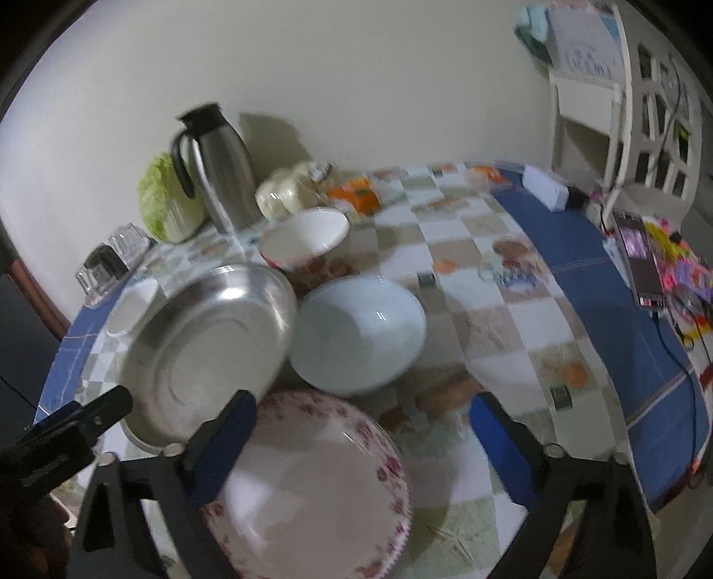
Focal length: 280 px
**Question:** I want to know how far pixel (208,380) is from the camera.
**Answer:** 24.5 centimeters

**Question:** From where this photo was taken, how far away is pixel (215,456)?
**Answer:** 6.7 centimeters

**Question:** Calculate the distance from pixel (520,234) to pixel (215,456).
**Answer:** 42.5 centimeters

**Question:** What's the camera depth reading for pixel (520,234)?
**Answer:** 34.3 centimeters

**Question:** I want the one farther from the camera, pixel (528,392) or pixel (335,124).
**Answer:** pixel (335,124)

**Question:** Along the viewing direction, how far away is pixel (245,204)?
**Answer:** 48.0 centimeters

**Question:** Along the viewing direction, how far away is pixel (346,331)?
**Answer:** 26.4 centimeters

